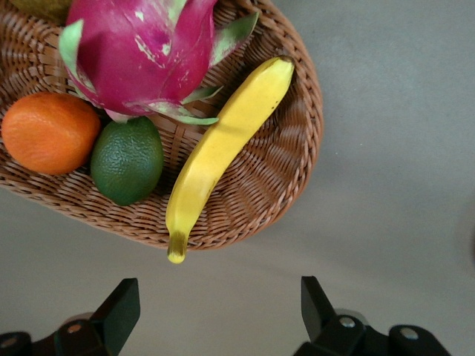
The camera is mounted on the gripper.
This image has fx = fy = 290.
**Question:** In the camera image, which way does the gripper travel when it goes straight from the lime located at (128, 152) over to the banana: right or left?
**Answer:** right

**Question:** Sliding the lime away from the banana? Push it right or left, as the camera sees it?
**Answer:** left

